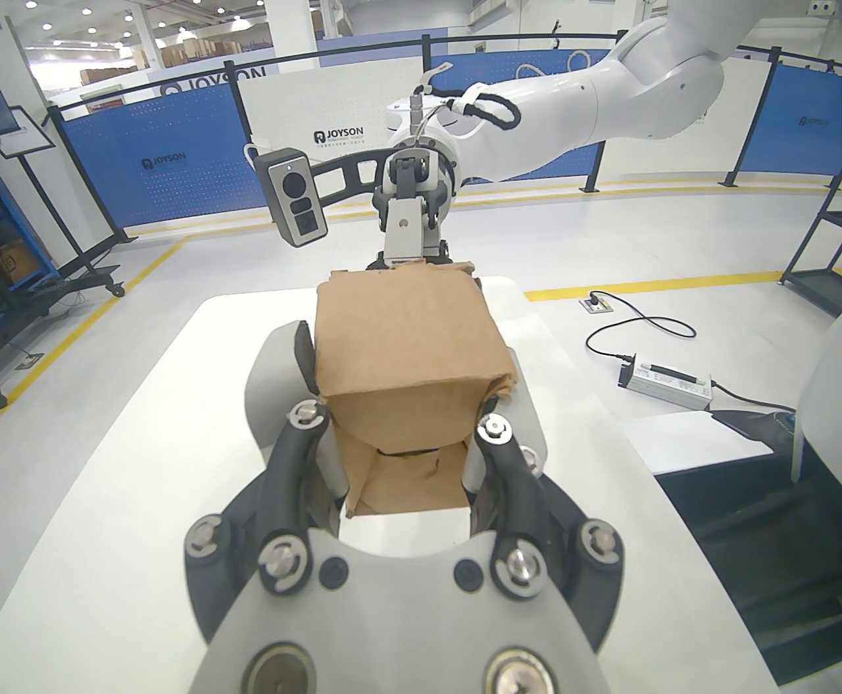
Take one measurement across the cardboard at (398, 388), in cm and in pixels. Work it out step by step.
Physical size ≈ 6.4 cm
Endpoints: (323, 398), (515, 375)
Size in the image = √((515 − 323)² + (398 − 375)²) = 193 px
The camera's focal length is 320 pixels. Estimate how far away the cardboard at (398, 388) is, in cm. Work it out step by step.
Distance from the camera = focal length × physical size ÷ size in the image = 320 × 6.4 ÷ 193 = 10.6 cm
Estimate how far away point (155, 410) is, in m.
0.387
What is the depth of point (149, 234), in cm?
290.2
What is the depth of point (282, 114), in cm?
232.8
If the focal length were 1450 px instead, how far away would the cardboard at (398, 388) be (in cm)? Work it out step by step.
Distance from the camera = focal length × physical size ÷ size in the image = 1450 × 6.4 ÷ 193 = 48.1 cm
